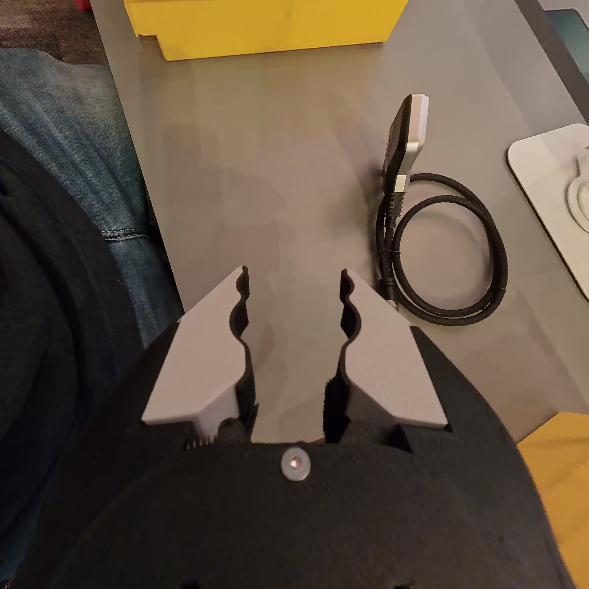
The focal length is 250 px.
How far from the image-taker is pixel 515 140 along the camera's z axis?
1.037 ft

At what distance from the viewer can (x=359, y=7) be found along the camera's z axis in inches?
10.46

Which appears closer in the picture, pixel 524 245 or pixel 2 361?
pixel 2 361

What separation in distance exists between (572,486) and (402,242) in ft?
0.725

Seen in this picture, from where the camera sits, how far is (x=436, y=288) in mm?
254

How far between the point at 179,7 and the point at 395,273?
305mm

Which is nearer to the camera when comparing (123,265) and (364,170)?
(123,265)

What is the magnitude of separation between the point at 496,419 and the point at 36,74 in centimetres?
43.1

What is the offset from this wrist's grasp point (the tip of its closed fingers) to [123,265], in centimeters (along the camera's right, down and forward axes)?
(-16.3, -1.3, 8.3)

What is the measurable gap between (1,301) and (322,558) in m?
0.221

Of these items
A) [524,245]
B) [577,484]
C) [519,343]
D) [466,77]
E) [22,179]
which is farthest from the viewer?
[466,77]

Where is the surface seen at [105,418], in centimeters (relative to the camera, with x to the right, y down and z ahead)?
(-4.7, 3.1, 6.1)

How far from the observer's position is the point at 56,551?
0.042 m

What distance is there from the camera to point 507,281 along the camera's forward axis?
27.1cm

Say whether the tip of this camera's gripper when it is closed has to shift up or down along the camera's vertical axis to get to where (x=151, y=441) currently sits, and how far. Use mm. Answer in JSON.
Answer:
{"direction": "down", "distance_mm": 49}

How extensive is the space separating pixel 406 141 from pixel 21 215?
0.944ft

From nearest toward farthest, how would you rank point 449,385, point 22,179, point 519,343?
point 449,385 < point 22,179 < point 519,343

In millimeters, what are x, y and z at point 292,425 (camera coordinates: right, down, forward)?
(-2, 108, 205)

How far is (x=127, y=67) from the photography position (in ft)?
0.796

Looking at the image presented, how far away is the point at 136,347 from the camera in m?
0.221

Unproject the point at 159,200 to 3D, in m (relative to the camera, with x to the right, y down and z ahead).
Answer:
(-0.123, -0.085, 0.224)

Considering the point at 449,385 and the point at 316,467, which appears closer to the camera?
the point at 316,467

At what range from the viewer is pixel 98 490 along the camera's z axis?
0.049 metres

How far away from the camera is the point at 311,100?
0.901ft

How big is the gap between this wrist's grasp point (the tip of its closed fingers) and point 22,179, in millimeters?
246

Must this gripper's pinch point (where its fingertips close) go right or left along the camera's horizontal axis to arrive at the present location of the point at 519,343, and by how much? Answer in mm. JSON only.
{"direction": "right", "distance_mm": 234}

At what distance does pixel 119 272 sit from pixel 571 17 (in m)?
0.748
